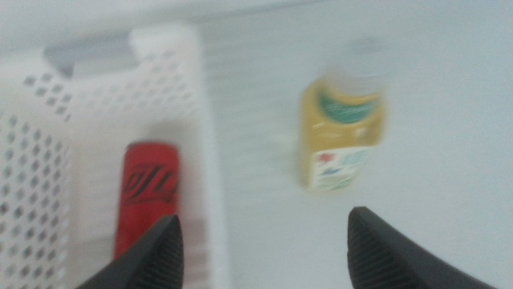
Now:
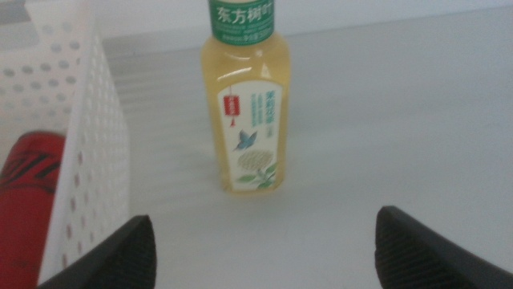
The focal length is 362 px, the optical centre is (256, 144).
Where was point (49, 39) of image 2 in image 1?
[150, 64]
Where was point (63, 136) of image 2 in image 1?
[168, 144]
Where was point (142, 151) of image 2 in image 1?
[224, 137]
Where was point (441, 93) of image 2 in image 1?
out of view
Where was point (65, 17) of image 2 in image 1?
[166, 48]
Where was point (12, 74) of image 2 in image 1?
[117, 88]
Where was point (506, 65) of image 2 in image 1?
out of view
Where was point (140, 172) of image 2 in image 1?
[226, 160]
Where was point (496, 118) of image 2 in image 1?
out of view
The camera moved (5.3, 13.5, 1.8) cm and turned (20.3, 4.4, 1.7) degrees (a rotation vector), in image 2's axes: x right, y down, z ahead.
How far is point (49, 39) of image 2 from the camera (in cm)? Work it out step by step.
In image 1: (150, 64)
Lens distortion: small
Corrected for the turn = (150, 64) rotated by (-20.3, -4.4, -1.7) degrees = (120, 197)
Shift in y = 197 − 39 = 158 px
Pixels from centre = 197 − 144 = 53 px
Depth = (focal length × move down − pixels from centre × move ahead) ÷ shift = (362 × 13.5 − 53 × 1.8) ÷ 158 = (4887 − 95.4) ÷ 158 = 4791.6 ÷ 158 = 30.3 cm
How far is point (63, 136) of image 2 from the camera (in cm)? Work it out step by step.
In image 1: (168, 144)
Lens distortion: small
Corrected for the turn = (168, 144) rotated by (-20.3, -4.4, -1.7) degrees = (133, 283)
Shift in y = 283 − 136 = 147 px
Pixels from centre = 283 − 144 = 139 px
Depth = (focal length × move down − pixels from centre × move ahead) ÷ shift = (362 × 13.5 − 139 × 1.8) ÷ 147 = (4887 − 250.2) ÷ 147 = 4636.8 ÷ 147 = 31.5 cm
